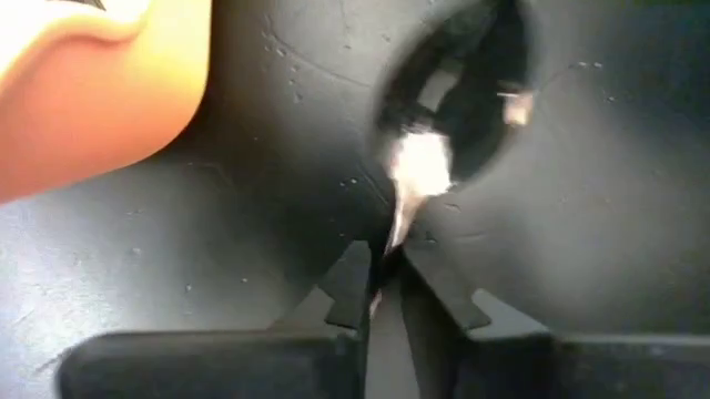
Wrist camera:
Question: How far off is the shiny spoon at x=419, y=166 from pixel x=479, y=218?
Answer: about 2.5 centimeters

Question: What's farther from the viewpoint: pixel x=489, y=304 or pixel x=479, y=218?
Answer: pixel x=479, y=218

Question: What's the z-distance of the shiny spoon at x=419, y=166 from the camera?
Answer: about 11.0 centimeters

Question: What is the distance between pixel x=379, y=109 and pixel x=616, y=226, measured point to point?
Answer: about 8.4 centimeters

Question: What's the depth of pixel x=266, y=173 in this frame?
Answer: about 10.9 centimeters

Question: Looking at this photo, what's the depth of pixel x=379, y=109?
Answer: about 10.7 centimeters

